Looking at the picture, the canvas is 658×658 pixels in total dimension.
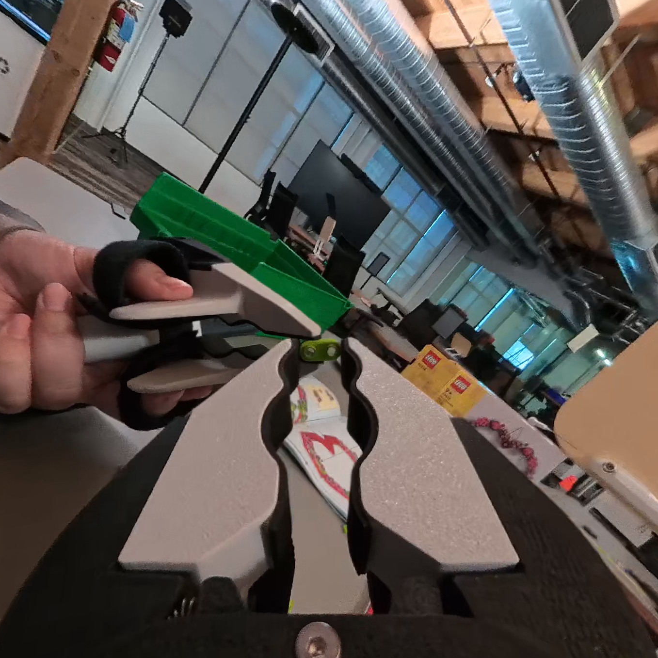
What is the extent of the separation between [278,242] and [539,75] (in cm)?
303.3

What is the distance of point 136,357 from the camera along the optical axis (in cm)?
19.2

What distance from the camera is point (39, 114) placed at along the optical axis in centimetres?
235.5

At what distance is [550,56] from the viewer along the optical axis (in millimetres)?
2688

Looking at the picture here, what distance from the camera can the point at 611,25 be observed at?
2.569m

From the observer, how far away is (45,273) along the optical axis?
0.185 meters

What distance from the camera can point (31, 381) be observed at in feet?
0.543

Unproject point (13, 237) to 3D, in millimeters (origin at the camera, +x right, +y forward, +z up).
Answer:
(-150, 189, 41)

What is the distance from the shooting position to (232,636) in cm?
4.6

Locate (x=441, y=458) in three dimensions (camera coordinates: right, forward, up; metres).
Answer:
(0.024, 0.081, -0.029)

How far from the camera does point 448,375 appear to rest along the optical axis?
21.84 inches

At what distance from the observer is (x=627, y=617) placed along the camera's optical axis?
0.053 m

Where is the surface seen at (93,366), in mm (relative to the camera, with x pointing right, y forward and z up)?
(-114, 185, -20)

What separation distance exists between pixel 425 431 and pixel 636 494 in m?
0.442
